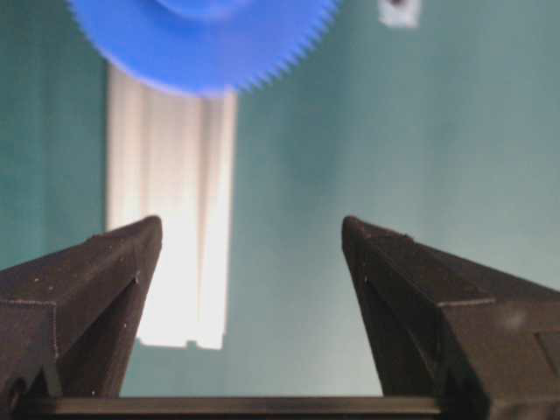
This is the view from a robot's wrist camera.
Check whether the distance from the camera to pixel [190, 113] exceeds 60 centimetres. Yes or no? Answer: No.
camera to the small gear at [201, 44] distance pls
Roughly is fine. Answer: The depth is 25 centimetres.
Estimate the real-world distance between pixel [292, 334] and the small gear at [201, 44]. Roughly is fine. Answer: roughly 17 centimetres
